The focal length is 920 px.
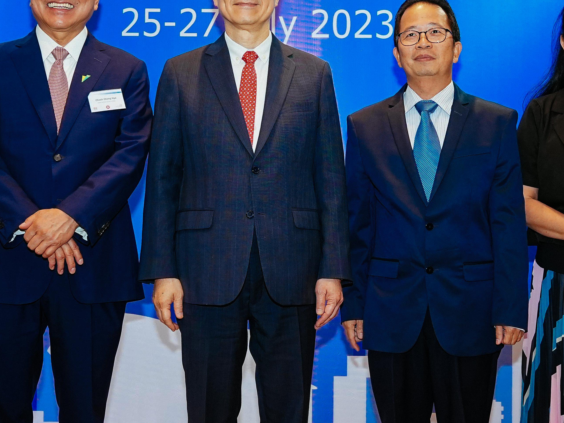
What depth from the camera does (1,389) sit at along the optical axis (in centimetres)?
261

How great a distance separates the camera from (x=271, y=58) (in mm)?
2672

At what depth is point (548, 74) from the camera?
372cm

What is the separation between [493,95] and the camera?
371 centimetres

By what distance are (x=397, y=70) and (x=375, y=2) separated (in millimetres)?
292

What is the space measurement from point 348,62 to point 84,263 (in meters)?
1.57

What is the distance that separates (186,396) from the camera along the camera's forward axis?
10.3 feet

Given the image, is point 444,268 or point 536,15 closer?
point 444,268

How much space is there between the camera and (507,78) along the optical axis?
372 cm

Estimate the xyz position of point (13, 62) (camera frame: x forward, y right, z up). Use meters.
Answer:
(2.67, -0.78, 0.44)

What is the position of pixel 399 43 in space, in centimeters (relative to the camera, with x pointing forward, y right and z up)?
(275, 35, 51)

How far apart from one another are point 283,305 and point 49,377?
1542 mm

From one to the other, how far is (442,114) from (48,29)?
120 centimetres

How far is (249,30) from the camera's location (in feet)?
8.70

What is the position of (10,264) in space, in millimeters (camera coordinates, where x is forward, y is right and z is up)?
(2600, -765, -148)

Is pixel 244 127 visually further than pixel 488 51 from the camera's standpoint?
No

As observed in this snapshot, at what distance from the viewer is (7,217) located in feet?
8.32

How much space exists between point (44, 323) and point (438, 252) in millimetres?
1151

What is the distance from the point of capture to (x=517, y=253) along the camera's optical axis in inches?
104

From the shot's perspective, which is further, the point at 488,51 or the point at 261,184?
the point at 488,51

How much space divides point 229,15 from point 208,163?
439 mm
